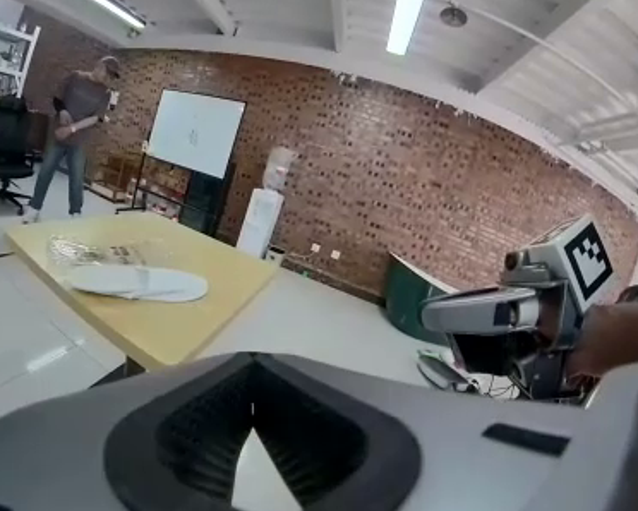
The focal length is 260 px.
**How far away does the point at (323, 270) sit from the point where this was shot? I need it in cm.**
326.4 cm

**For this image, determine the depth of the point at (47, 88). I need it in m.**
2.753 m

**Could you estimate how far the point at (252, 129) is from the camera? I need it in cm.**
292.6 cm

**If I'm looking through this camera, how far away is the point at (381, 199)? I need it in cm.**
304.2 cm

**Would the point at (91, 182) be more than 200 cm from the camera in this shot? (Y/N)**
Y

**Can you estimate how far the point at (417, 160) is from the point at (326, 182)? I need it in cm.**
109.0 cm

